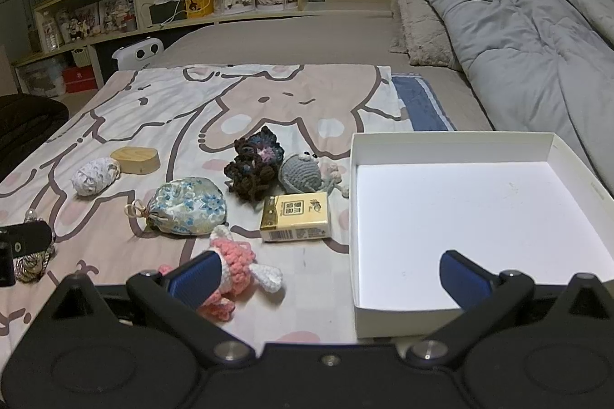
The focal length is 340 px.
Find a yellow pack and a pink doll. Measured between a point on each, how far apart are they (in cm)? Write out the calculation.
Yellow pack: at (297, 216), depth ~ 35.8 cm
Pink doll: at (235, 263), depth ~ 28.5 cm
Gap across the image ~ 5.9 cm
Depth gap = 35.8 - 28.5 = 7.3 cm
Distance = sqrt(gap across the image**2 + depth gap**2) = sqrt(5.9**2 + 7.3**2) = 9.4 cm
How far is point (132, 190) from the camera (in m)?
0.414
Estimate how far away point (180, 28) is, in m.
1.238
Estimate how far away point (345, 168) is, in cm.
46.9
